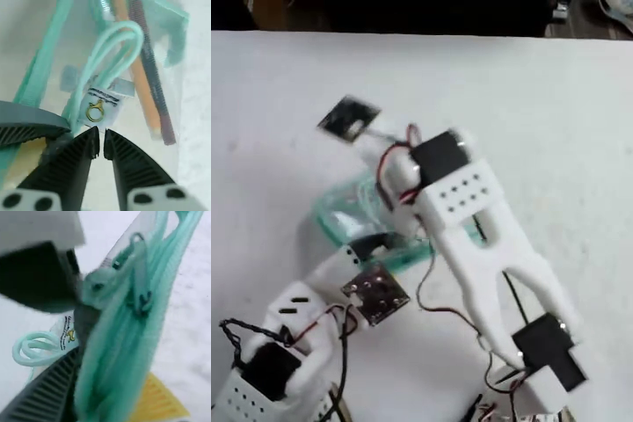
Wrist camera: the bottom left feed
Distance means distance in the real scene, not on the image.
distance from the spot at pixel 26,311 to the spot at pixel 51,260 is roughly three hundred twelve millimetres
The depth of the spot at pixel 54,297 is eighty-six millimetres.
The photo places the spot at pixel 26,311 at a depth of three hundred sixty-seven millimetres.
